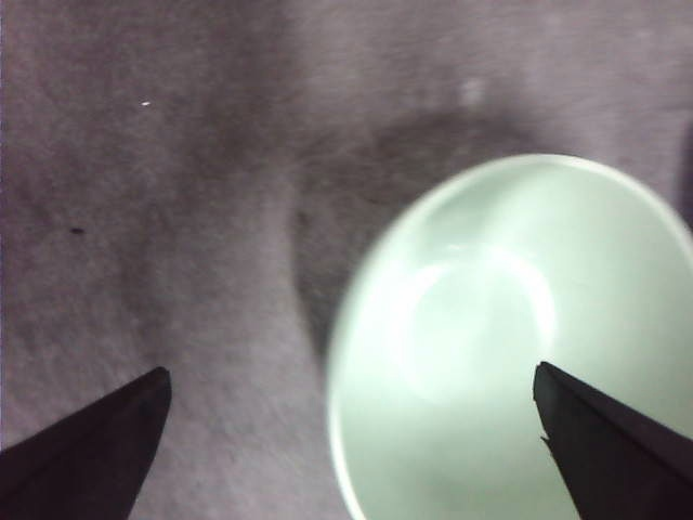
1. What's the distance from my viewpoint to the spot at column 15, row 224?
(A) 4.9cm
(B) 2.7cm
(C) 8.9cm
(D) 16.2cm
D
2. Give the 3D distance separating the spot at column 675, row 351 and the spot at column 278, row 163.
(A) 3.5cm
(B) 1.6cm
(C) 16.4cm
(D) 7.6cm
C
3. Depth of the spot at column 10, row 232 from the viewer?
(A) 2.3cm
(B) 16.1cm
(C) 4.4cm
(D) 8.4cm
B
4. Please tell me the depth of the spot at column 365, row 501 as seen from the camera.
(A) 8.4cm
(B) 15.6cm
B
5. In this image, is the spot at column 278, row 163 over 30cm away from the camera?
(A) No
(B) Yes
A
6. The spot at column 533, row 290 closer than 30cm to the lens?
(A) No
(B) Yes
B
